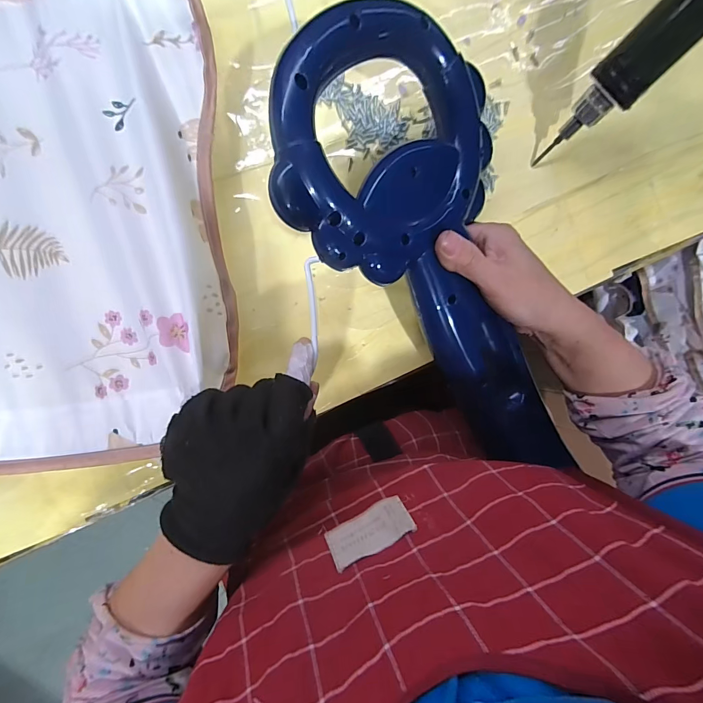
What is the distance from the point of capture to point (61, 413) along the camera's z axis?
9.89 inches

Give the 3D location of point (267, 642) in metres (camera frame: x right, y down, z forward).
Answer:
(-0.052, 0.180, 0.218)

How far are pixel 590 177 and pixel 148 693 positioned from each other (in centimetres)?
57.8

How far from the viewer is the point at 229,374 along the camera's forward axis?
0.284 meters

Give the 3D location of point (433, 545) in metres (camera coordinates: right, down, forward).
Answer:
(0.055, 0.134, 0.249)

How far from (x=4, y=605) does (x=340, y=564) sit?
50.27 inches

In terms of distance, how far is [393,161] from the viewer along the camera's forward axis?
26.8cm

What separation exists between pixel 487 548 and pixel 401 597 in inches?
2.50

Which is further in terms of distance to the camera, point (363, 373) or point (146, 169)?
point (363, 373)

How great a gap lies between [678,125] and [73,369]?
22.96 inches

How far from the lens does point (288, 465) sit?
0.221 m

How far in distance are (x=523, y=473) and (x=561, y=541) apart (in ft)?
0.212

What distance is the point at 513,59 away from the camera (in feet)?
1.213

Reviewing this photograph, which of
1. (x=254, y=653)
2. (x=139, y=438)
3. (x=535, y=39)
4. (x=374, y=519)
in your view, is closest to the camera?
(x=254, y=653)

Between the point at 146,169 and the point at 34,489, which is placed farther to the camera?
the point at 34,489

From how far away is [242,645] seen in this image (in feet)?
0.731

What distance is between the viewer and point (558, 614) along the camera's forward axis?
0.184 m

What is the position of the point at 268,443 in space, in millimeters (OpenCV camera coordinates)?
(-47, 53, 205)

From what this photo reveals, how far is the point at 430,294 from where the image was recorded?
0.971 feet

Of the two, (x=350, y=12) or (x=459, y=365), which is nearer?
(x=350, y=12)

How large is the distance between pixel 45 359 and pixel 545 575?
0.350 metres

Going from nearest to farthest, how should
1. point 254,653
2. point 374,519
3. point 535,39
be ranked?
point 254,653 < point 374,519 < point 535,39

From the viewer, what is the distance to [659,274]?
613 millimetres
